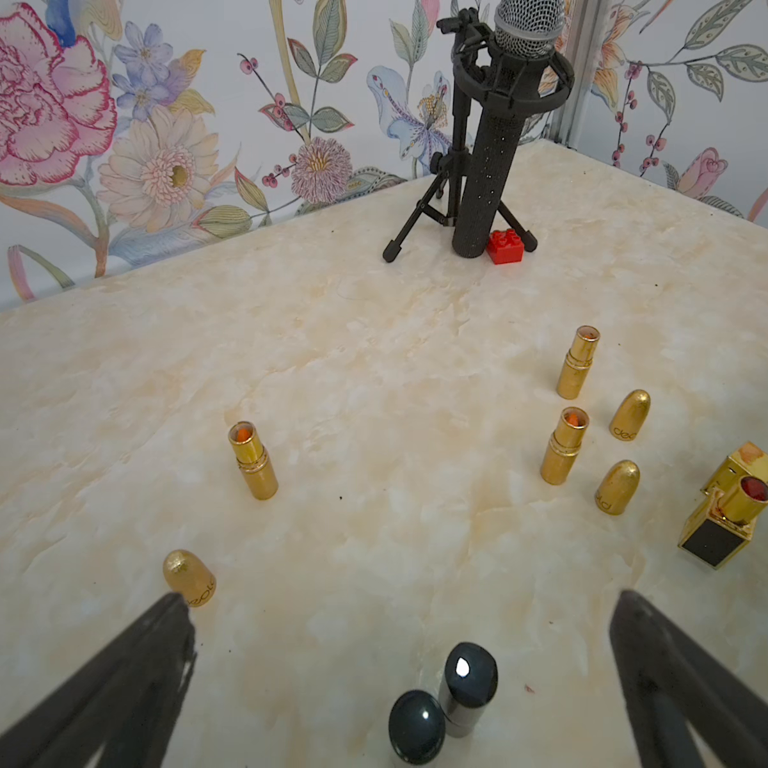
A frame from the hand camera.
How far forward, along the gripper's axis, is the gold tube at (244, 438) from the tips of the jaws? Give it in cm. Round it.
That'd be 15 cm.
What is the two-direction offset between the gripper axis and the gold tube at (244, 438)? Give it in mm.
It's 95 mm left and 62 mm down.
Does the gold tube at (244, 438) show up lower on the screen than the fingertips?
No.
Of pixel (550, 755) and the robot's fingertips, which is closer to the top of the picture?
The robot's fingertips are nearer the top of the picture than pixel (550, 755).
